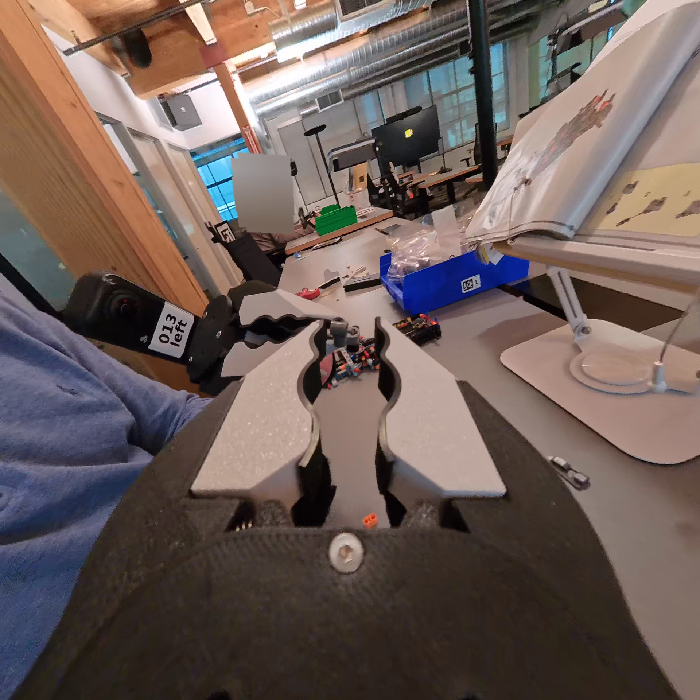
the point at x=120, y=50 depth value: 148.4 inches
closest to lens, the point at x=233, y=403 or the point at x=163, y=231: The point at x=233, y=403
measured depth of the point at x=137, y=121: 152.2 inches
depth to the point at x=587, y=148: 11.2 inches
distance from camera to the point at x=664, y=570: 8.3 inches
